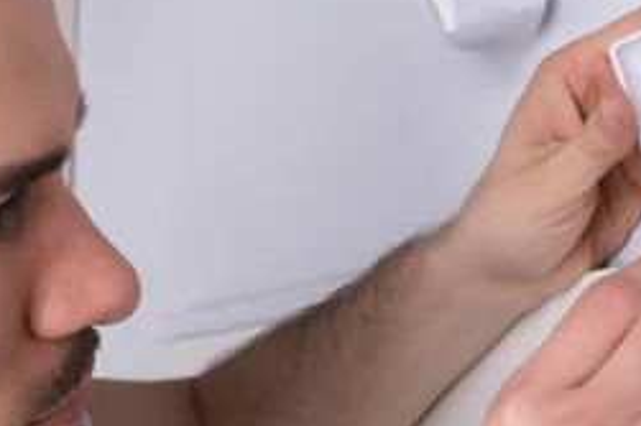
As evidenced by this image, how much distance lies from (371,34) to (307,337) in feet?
0.76

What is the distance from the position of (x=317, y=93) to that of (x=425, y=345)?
1.00 feet

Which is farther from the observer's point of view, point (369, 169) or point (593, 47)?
point (369, 169)

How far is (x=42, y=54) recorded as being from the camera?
0.78m

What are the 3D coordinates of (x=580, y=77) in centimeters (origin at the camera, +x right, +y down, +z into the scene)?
(14, -7, 80)

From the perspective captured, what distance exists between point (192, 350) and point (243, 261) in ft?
0.28

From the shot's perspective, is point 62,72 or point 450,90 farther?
point 450,90

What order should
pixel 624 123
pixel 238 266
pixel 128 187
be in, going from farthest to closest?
pixel 128 187 > pixel 238 266 > pixel 624 123

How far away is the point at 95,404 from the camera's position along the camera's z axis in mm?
1077

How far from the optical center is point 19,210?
2.58 feet

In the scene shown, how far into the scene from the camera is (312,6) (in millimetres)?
1169

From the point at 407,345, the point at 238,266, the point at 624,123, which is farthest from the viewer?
the point at 238,266

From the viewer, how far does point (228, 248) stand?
4.20ft

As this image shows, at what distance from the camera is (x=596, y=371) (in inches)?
26.5

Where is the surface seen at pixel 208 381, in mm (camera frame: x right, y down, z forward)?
(-81, 122, 1079)

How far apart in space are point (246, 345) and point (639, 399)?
462 millimetres

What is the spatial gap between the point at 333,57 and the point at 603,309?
0.50 metres

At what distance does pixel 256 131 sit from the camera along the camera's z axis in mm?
1247

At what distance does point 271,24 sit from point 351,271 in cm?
25

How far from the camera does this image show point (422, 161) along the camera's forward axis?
102cm

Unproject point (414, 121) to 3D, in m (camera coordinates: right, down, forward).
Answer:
(0.07, -0.06, 1.03)

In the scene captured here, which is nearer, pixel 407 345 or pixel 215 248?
pixel 407 345

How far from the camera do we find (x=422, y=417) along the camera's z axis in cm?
96
